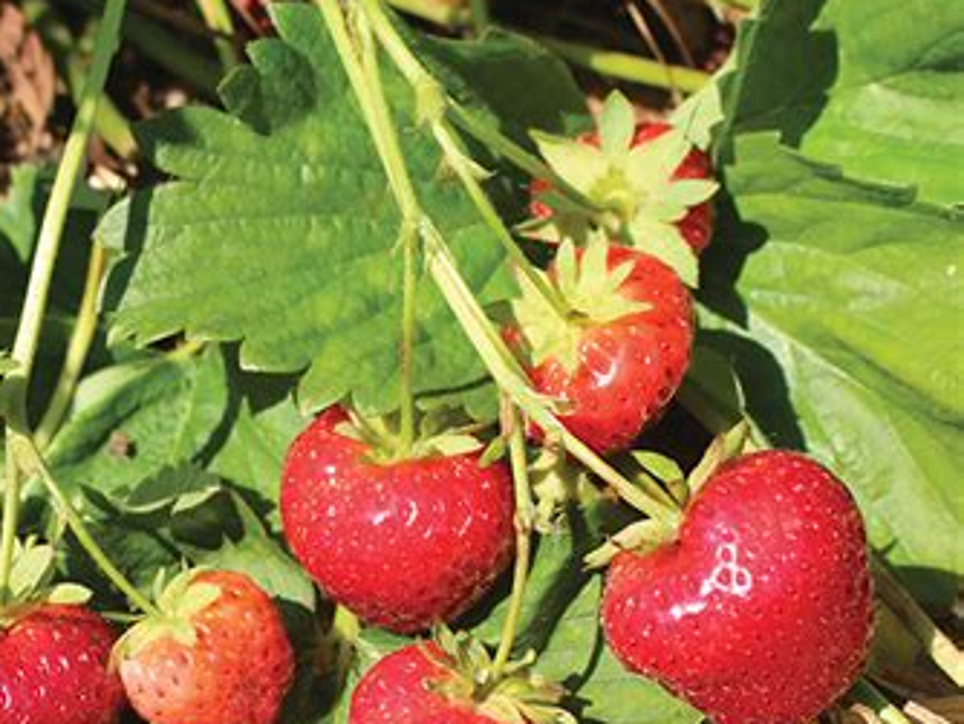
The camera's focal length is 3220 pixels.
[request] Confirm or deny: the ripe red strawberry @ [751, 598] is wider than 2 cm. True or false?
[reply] true
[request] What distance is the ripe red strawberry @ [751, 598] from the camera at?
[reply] 39.4 cm
